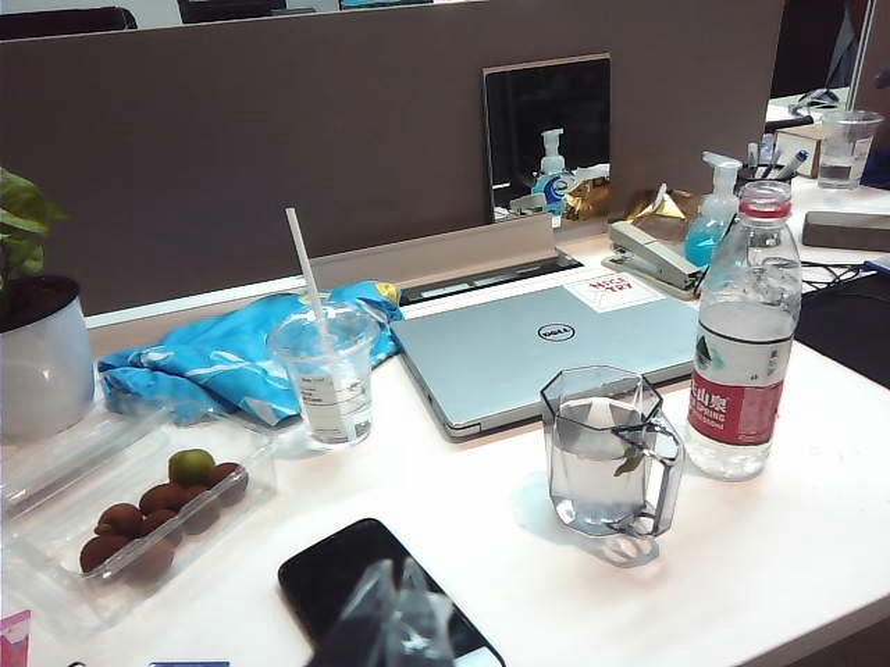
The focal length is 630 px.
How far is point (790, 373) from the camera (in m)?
0.62
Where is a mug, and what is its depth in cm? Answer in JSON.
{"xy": [605, 450], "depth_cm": 41.0}
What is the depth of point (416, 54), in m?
0.82
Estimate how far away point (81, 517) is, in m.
0.51
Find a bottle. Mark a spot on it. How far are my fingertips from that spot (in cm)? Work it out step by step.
Where the fingertips would meet: pixel (395, 588), depth ≈ 9.5 cm
Bottle: pixel (746, 348), depth ≈ 44.2 cm
Forward = object depth - fingertip depth = 44.2 - 9.5 = 34.7 cm
Right of the fingertips ≈ 21.1 cm
Down from the fingertips ≈ -2.9 cm
Straight-line distance = √(forward² + right² + down²) = √(34.7² + 21.1² + (-2.9)²) = 40.7 cm
